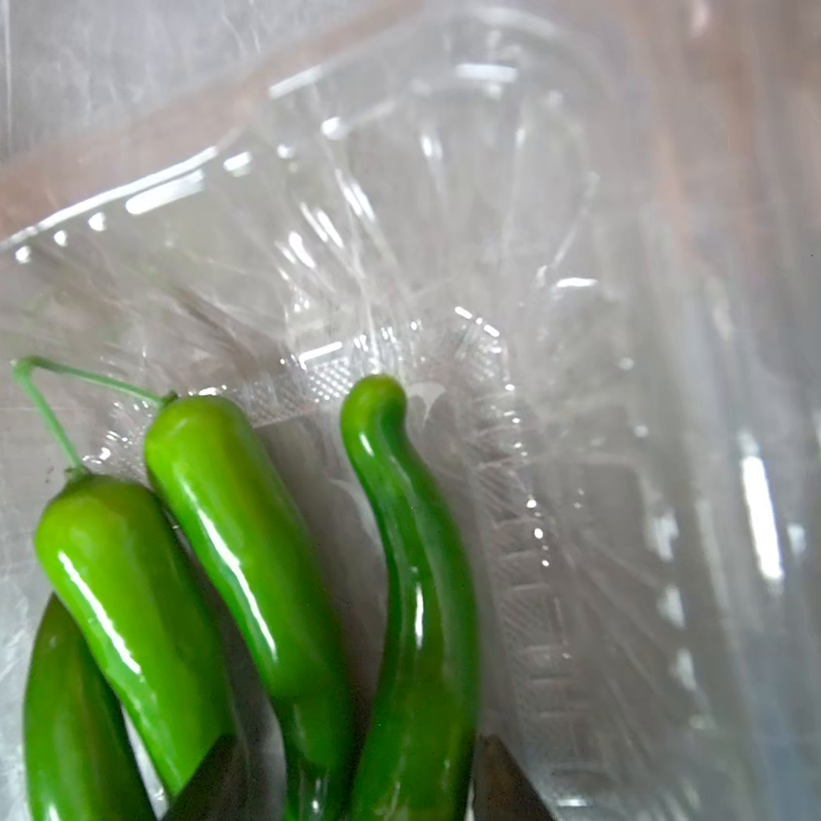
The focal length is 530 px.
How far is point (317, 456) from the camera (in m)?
0.115
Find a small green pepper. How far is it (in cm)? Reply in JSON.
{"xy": [91, 807], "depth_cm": 9.6}
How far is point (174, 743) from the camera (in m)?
0.095
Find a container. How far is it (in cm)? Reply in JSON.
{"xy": [722, 254], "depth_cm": 9.3}
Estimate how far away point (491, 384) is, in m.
0.104
